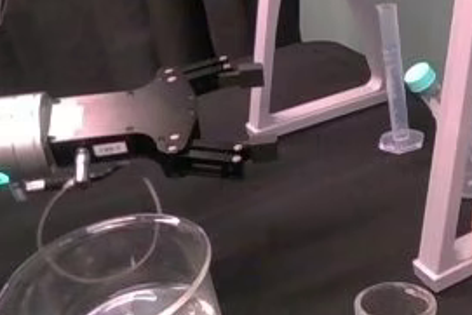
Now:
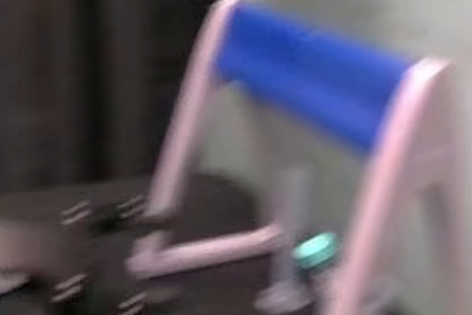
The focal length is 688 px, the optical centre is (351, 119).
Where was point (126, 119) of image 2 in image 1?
[218, 6]
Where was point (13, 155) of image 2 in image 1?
[125, 66]
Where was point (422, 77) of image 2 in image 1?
out of view
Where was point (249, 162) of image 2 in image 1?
[352, 39]
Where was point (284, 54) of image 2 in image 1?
out of view
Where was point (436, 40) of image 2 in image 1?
out of view
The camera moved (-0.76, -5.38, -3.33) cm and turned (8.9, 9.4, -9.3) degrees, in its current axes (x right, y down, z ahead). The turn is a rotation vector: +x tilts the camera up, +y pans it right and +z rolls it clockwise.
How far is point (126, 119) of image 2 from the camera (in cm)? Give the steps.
Same point in image 1: (218, 6)
Lens distortion: small
With the camera's turn undone = (218, 6) rotated by (-8.9, -9.4, 9.3) degrees = (112, 81)
Disparity in y = 81 - 119 = -38 px
Pixels from centre = 81 - 119 = -38 px
Depth = (focal length * move down - pixels from centre * move ahead) / disparity = (688 * (-5.38) - (-38) * (-3.33)) / (-38) = (-3701.44 - 126.54) / (-38) = -3827.98 / (-38) = 100.7 cm
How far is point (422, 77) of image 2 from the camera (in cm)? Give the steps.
Same point in image 1: out of view, so can't triangulate
Estimated depth ≈ 42.8 cm
